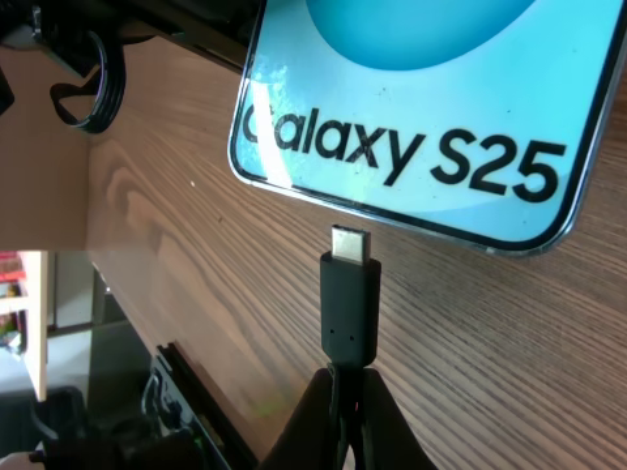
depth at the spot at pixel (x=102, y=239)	28.4 in
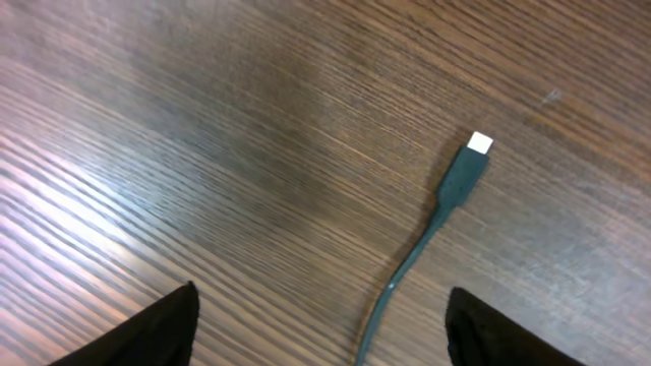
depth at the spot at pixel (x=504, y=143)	5.3 in
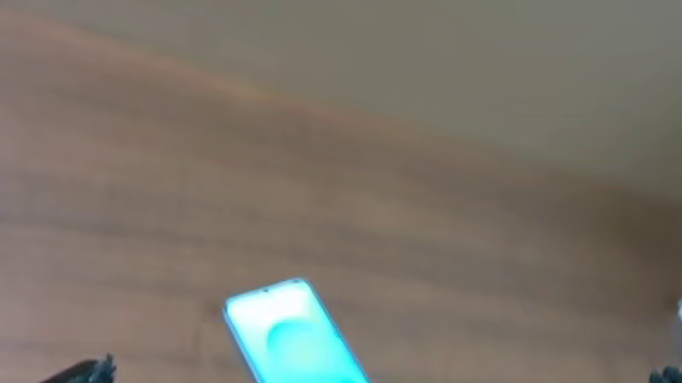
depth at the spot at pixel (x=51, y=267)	15.1 in
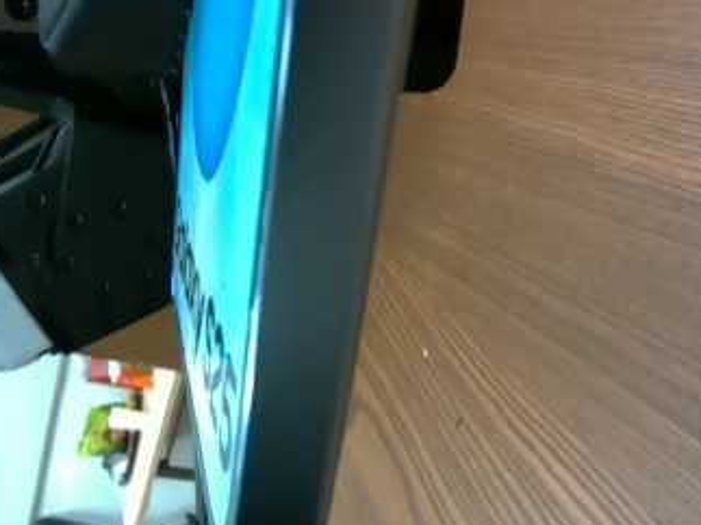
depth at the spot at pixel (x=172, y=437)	88.9 in
